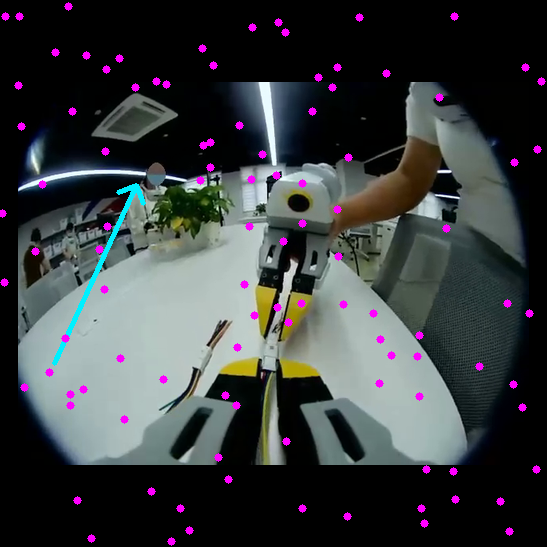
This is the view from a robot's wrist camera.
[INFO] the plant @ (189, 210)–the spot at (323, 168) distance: 61.1 cm
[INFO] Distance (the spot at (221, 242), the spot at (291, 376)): 83.1 cm
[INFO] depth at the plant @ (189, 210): 59.6 cm
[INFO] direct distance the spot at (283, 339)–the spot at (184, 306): 21.5 cm
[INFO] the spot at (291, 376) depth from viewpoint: 8.0 cm
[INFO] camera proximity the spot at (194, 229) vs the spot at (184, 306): the spot at (184, 306)
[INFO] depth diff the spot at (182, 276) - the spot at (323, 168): 26.3 cm
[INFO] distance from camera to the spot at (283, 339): 14.8 cm
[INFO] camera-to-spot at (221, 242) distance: 82.7 cm
